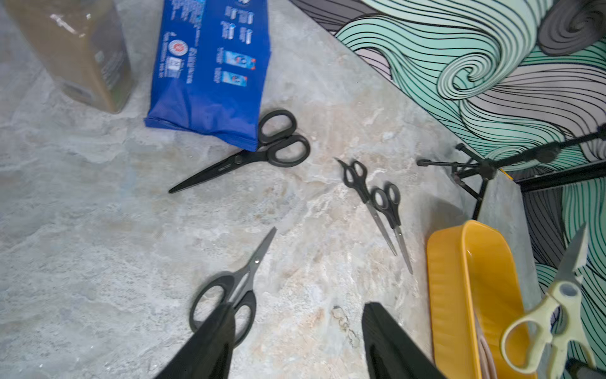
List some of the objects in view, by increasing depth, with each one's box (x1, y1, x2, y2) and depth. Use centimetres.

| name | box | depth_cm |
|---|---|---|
| brown bottle | [3, 0, 133, 113] | 13.4 |
| black-handled scissors | [189, 227, 276, 346] | 21.1 |
| blue plastic packet | [145, 0, 270, 151] | 22.1 |
| black scissors | [169, 109, 311, 193] | 26.7 |
| black-handled scissors | [335, 158, 397, 256] | 32.0 |
| black-handled scissors | [371, 182, 413, 274] | 33.8 |
| black tripod | [417, 124, 606, 220] | 39.3 |
| yellow plastic container | [427, 220, 537, 379] | 41.3 |

